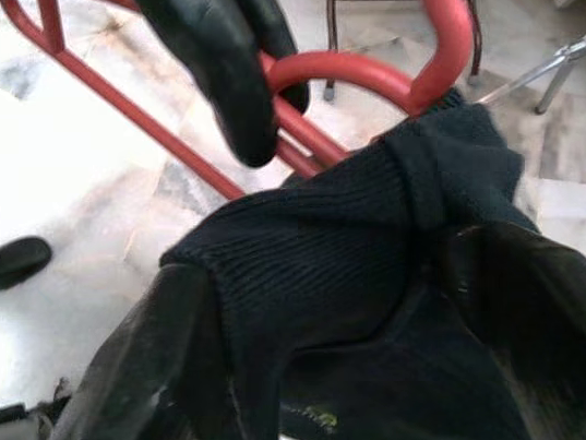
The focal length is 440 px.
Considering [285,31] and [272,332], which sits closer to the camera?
[272,332]

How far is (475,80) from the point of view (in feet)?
3.68

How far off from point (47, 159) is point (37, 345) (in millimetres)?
322

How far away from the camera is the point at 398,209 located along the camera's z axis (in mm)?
90

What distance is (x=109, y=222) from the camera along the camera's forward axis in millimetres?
790

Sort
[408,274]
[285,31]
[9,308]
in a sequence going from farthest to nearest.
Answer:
1. [9,308]
2. [285,31]
3. [408,274]

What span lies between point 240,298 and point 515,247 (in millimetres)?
49

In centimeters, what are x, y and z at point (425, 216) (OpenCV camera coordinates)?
(2.7, -0.1, 9.0)

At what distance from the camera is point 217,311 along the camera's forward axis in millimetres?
71

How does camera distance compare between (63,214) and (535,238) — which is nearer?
(535,238)

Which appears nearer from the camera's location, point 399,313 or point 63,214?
point 399,313

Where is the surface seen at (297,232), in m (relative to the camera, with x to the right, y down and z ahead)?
(0.001, 0.002, 0.084)

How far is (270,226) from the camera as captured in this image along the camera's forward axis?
83 millimetres

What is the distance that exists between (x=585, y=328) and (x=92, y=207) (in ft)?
2.73

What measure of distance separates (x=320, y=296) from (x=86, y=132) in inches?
33.69

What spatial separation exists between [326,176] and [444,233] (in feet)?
0.09

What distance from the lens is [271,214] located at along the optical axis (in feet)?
0.27

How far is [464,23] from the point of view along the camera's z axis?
0.09 meters

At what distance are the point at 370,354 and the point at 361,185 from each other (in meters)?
0.05

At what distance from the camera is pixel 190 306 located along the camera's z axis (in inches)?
2.56

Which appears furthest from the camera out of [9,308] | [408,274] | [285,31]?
[9,308]

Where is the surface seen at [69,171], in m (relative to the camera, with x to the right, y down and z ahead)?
(-0.403, -0.087, 0.797)

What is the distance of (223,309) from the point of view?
72mm
